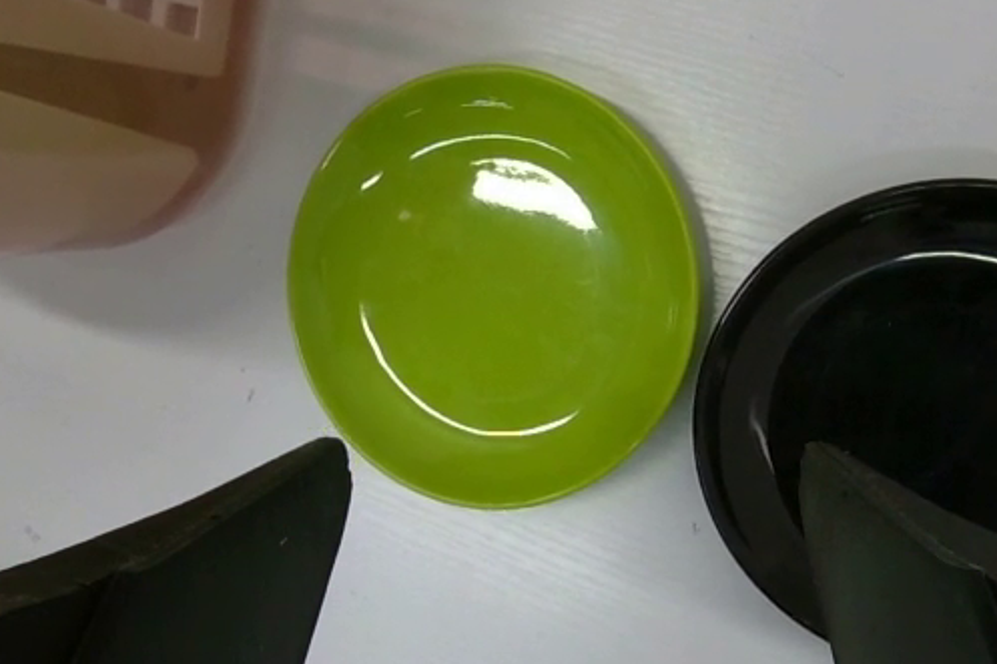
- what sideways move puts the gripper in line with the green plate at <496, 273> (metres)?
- From here, 0.032 metres left.
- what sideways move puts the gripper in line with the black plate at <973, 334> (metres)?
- From here, 0.118 metres right.
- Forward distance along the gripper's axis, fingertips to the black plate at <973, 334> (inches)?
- Around 3.0 inches forward.
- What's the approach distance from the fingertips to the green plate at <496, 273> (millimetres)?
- That'd be 118 millimetres.
